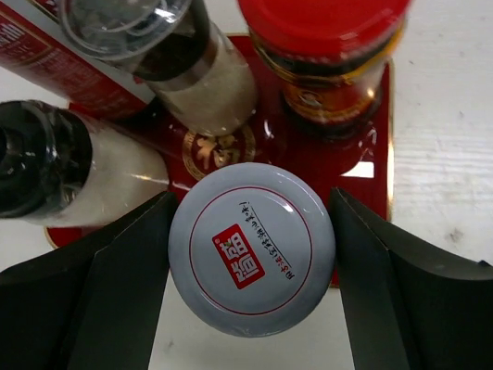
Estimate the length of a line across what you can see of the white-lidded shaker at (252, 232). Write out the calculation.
Real span ≈ 6.1 cm
Endpoints: (252, 163), (252, 337)
Span in pixels = 337 - 163 = 174 px
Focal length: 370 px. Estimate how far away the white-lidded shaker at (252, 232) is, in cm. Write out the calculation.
Distance = focal length * real span / span in pixels = 370 * 6.1 / 174 = 13.0 cm
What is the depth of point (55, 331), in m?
0.063
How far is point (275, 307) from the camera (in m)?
0.126
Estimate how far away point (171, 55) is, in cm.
15.7
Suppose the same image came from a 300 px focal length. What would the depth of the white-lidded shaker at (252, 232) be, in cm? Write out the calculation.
Distance = focal length * real span / span in pixels = 300 * 6.1 / 174 = 10.5 cm
